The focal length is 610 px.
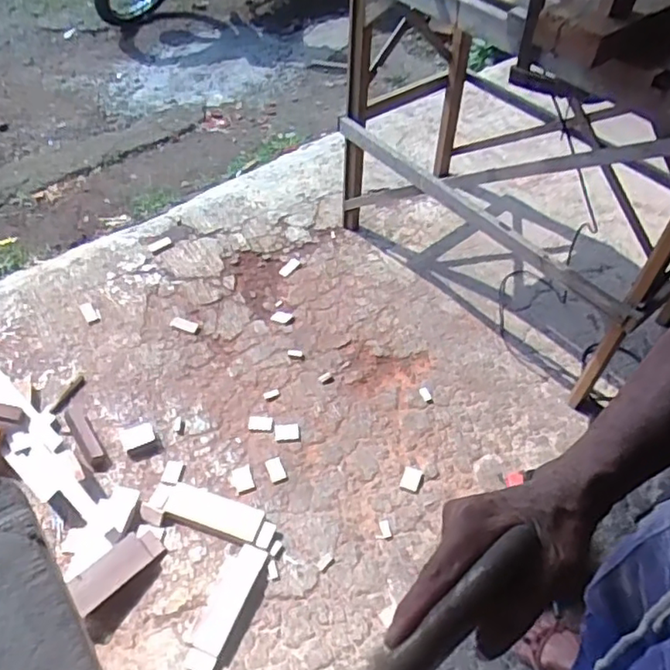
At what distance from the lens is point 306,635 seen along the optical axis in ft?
3.901

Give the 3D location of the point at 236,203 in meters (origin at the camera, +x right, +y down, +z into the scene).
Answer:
(-0.319, -0.423, 1.962)

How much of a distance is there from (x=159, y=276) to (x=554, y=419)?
1.144 metres

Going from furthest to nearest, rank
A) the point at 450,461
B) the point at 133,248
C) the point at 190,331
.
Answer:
the point at 133,248 > the point at 190,331 > the point at 450,461

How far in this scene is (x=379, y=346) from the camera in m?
1.623

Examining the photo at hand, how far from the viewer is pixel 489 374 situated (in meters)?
1.577

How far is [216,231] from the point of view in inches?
74.29

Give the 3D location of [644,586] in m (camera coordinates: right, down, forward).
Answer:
(0.339, 0.275, 0.664)

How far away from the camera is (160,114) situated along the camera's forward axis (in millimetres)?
2473

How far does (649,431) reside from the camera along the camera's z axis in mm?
402

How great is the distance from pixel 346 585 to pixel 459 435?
17.42 inches

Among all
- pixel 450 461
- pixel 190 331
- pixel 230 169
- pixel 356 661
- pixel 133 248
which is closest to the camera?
pixel 356 661

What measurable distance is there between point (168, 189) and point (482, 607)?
199.0cm

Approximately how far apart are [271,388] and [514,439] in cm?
60.6

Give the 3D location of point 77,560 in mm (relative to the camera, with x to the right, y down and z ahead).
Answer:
(-528, 463, 1248)

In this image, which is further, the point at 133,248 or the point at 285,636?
the point at 133,248

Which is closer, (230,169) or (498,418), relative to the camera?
(498,418)

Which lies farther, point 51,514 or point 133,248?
point 133,248

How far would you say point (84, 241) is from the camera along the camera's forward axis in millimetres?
1925

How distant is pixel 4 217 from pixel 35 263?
1.007ft

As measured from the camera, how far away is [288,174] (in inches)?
81.12

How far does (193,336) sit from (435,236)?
2.681 ft

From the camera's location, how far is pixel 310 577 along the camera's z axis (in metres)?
1.254
